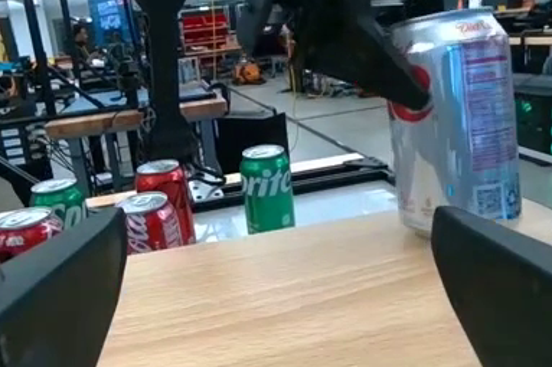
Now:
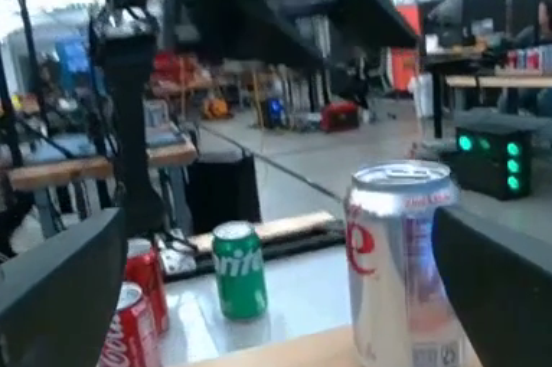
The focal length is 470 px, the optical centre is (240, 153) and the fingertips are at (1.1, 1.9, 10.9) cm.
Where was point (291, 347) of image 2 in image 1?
[320, 227]
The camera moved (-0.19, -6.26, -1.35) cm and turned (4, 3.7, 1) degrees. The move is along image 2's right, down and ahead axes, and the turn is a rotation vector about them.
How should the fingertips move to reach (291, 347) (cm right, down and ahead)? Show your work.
Match in image 1: (320, 227)
Lens distortion: small
Without the rotation = (320, 227) rotated by (-4, -3.7, -1) degrees = (291, 259)
Disparity in y = 259 - 347 = -88 px
Pixels from centre = 259 - 153 = 106 px
Depth = (focal length × move down - pixels from centre × move ahead) / disparity = (470 × (-6.26) - 106 × (-1.35)) / (-88) = (-2942.2 - (-143.1)) / (-88) = -2799.1 / (-88) = 31.8 cm
Right of the camera ≈ 3.5 cm
Down from the camera ≈ 13.3 cm
Offset = (right, down, depth) - fingertips = (3.5, 13.3, 31.8) - (1.1, 1.9, 10.9) = (2.4, 11.4, 20.9) cm
Between the fingers? no
